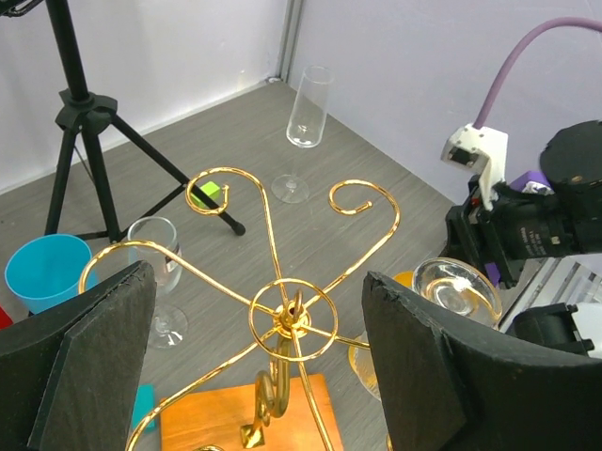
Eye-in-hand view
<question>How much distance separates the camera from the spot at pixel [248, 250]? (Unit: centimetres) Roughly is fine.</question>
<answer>Approximately 67 cm.</answer>
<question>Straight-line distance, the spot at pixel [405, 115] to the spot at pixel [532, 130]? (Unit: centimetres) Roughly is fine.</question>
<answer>Straight line: 24 cm.</answer>
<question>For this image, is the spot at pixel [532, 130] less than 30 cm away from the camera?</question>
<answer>no</answer>
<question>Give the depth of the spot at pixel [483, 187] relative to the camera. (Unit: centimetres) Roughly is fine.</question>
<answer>Looks like 38 cm.</answer>
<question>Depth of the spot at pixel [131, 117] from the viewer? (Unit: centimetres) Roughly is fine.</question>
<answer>About 78 cm.</answer>
